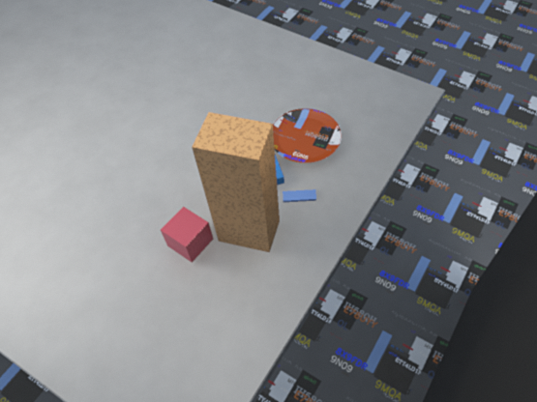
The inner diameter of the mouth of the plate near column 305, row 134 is 14.2 centimeters.
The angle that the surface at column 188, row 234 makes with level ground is 1°.
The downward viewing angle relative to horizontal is 56°.
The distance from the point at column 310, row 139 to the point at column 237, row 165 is 35.4 centimeters.
